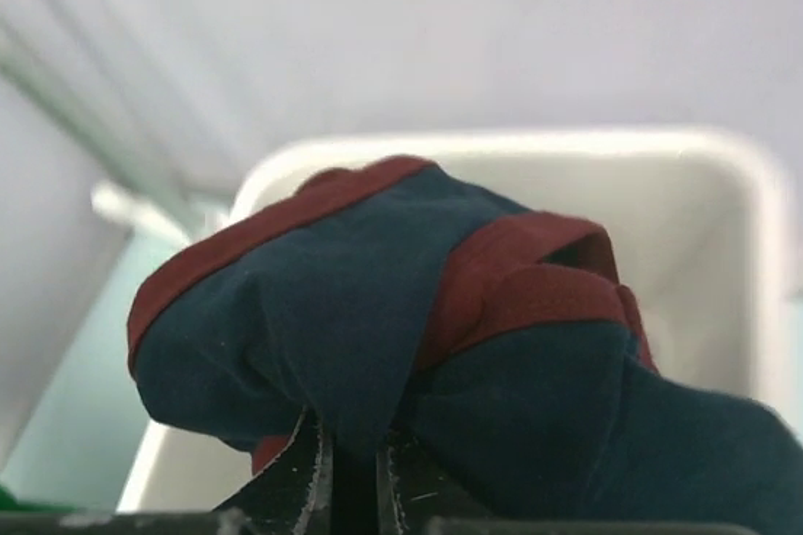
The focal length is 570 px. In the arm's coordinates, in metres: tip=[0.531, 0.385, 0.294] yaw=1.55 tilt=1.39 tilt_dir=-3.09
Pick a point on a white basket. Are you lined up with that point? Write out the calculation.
White basket: pixel (706, 240)
Going straight down, the gripper lands at: (358, 409)
Error right in the image ≈ 0.135 m
Error up in the image ≈ 0.129 m
Image right, in the arm's axes = (cos(yaw), sin(yaw)) = (cos(1.55), sin(1.55)) = (0.021, 1.000)
Image up, in the arm's axes = (-sin(yaw), cos(yaw)) = (-1.000, 0.021)
Move = error right × image right + error up × image up = 0.135 × (0.021, 1.000) + 0.129 × (-1.000, 0.021) = (-0.126, 0.138) m
Target = tip + move = (0.531, 0.385) + (-0.126, 0.138) = (0.405, 0.523) m
Distance to move = √((-0.126)² + 0.138²) = 0.187 m
Lined up (within 0.02 m)? 0.187 ≥ 0.02, so no
